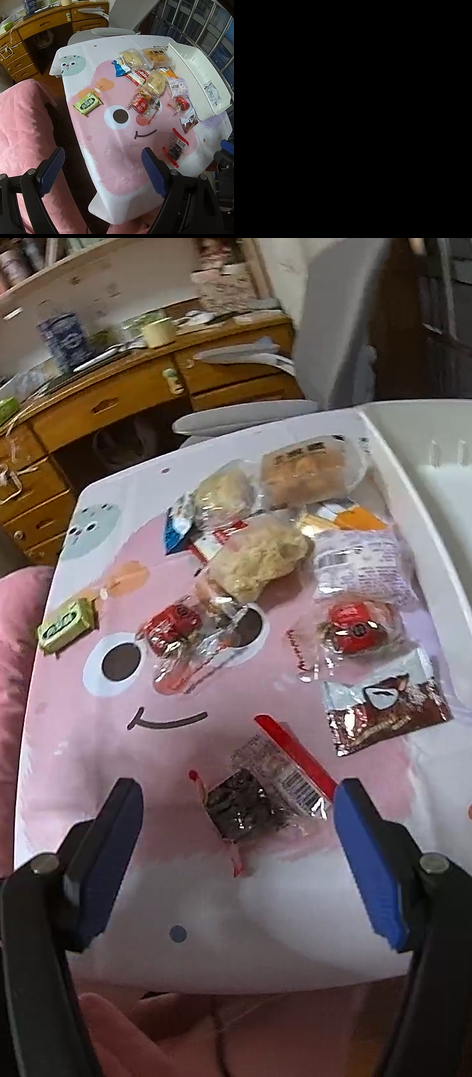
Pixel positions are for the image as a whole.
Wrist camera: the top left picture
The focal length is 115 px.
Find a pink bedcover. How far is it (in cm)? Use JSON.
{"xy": [6, 132], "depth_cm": 40.6}
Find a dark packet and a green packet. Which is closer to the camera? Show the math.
Dark packet: pixel (175, 148), depth: about 26.4 cm
Green packet: pixel (87, 103), depth: about 29.2 cm
Compare the depths: 26.4 < 29.2
Answer: dark packet
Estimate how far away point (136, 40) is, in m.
0.432
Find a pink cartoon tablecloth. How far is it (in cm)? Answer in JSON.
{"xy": [121, 160], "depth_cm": 25.9}
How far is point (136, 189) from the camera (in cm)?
23.2
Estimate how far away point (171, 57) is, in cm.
32.8
